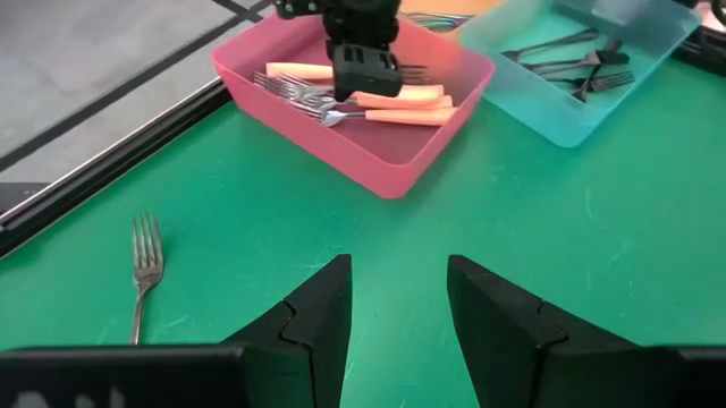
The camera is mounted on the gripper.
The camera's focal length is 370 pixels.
tool-frame planar fingertip move to the handle @ (x=435, y=117): 7 centimeters right, 1 centimeter up
approach-axis distance from fingertips to the handle @ (x=435, y=117): 33 centimeters
forward gap from fingertips along the approach axis to the pink bin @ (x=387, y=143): 32 centimeters
